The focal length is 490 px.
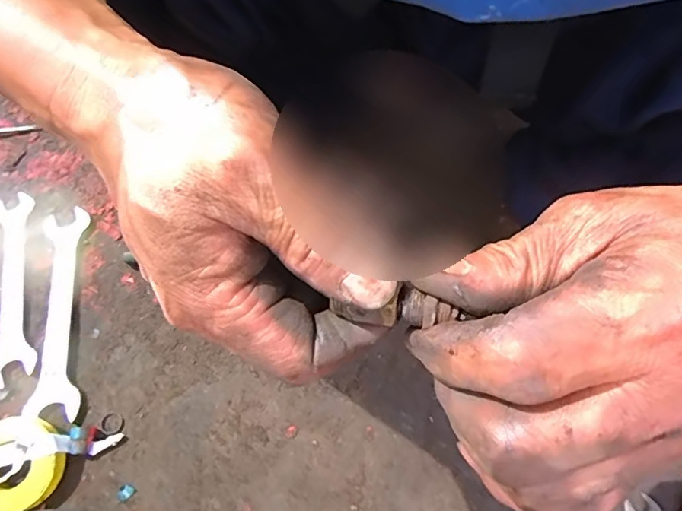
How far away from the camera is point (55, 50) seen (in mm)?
152

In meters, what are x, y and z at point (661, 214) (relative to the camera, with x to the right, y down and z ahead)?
(0.089, -0.011, 0.140)

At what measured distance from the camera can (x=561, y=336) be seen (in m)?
0.120

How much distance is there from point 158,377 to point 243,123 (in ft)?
1.212

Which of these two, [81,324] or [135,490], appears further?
[81,324]

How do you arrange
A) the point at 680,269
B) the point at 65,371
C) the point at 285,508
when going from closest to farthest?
the point at 680,269
the point at 285,508
the point at 65,371

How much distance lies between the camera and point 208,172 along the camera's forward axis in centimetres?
13.2

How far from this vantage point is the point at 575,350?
0.393 feet

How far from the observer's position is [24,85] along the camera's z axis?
15.8 centimetres

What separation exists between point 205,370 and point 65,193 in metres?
0.264

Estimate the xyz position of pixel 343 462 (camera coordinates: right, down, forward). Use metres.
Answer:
(0.002, 0.175, 0.414)

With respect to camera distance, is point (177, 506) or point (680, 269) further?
point (177, 506)

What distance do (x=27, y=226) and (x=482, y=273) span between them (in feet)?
1.674

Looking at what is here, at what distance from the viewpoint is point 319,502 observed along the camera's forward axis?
1.307 feet

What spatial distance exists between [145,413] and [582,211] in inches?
15.72

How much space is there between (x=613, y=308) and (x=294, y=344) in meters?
0.087

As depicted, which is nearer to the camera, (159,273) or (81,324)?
(159,273)

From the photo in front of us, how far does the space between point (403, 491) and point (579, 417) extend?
1.036ft

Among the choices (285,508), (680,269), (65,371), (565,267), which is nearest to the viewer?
(680,269)

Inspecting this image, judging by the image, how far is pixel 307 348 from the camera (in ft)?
0.500

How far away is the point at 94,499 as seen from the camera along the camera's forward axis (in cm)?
39.6

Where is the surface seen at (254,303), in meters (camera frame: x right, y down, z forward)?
(-0.026, 0.015, 0.147)

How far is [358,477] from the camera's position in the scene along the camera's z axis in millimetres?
409
